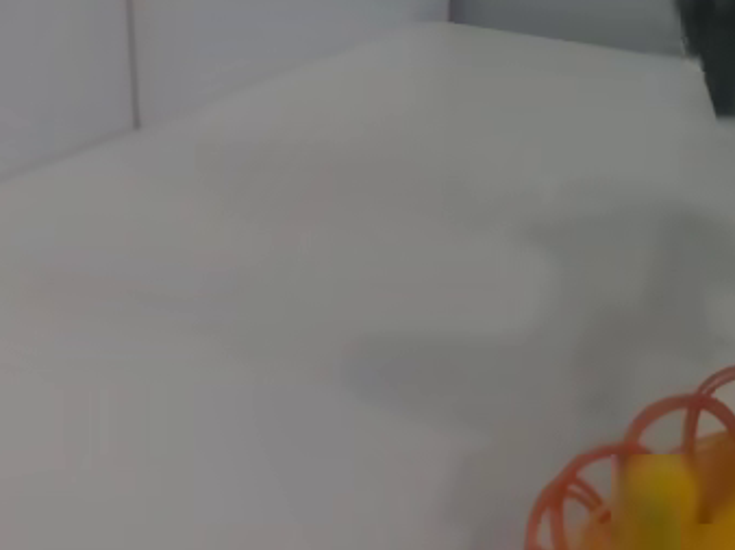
camera range to the spot at (16, 505): 39.6 centimeters
depth of the spot at (555, 40): 93.6 centimeters
the spot at (316, 207) depth estimate: 62.0 centimeters
the spot at (296, 477) camera distance: 40.9 centimeters
